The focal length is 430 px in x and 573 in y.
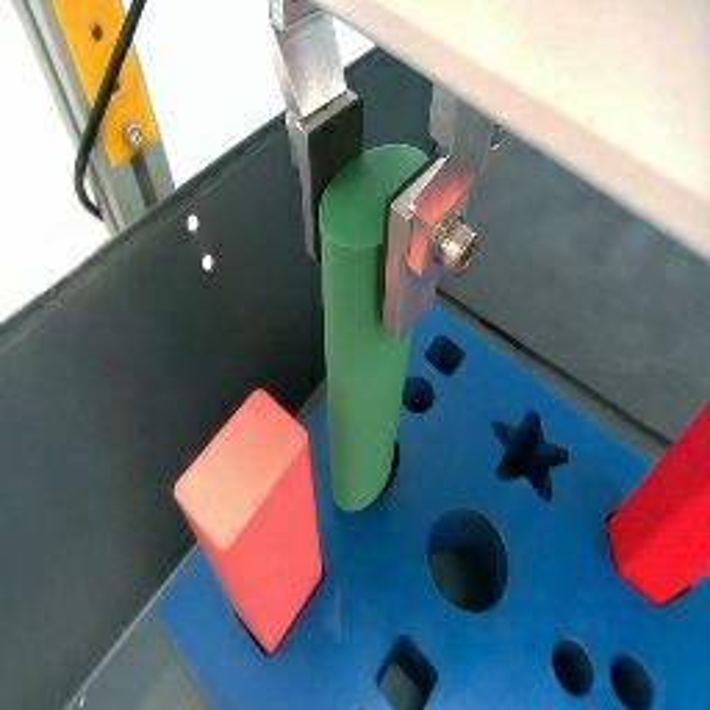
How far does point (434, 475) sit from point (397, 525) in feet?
0.11

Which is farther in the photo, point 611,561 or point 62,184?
point 62,184

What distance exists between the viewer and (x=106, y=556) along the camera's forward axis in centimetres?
24.0

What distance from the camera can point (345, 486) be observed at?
22.4 cm

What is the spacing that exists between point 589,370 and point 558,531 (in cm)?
13.9

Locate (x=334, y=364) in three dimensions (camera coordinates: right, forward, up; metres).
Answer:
(-0.005, 0.165, -0.003)

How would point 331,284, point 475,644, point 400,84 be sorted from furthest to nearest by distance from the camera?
point 400,84
point 475,644
point 331,284

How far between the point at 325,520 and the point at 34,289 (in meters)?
0.22

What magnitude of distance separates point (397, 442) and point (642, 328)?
20.3cm

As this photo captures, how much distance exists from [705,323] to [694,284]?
0.071 feet

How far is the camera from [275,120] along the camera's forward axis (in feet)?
0.86

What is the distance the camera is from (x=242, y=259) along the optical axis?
0.880 feet

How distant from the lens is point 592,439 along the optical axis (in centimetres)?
26.4

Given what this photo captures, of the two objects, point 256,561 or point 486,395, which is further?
point 486,395

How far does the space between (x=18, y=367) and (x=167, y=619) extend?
11.4 centimetres

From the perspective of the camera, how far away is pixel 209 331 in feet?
0.86

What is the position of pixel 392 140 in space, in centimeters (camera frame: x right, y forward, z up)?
(3.6, 34.5, 12.9)

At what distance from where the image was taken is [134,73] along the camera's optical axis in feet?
0.77

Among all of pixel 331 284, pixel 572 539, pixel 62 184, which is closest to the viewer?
pixel 331 284

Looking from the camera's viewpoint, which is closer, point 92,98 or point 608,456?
point 92,98

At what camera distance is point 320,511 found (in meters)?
0.24

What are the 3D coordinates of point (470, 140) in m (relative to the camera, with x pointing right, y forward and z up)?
(0.029, 0.101, 0.038)

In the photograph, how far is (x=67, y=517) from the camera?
220 mm
